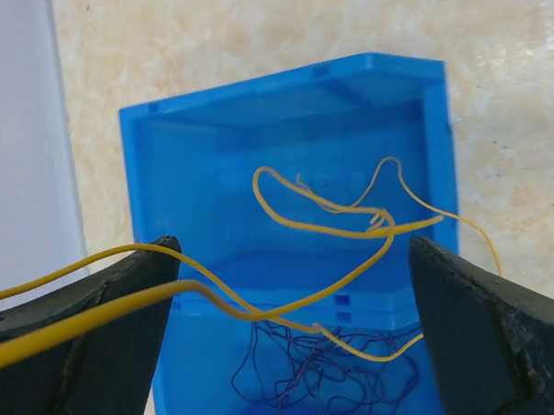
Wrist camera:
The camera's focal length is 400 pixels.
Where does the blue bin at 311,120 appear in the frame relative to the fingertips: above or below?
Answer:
above
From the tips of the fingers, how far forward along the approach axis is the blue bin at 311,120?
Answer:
201 millimetres
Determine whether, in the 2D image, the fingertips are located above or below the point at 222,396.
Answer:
above
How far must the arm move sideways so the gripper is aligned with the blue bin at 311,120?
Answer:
16 millimetres to the right
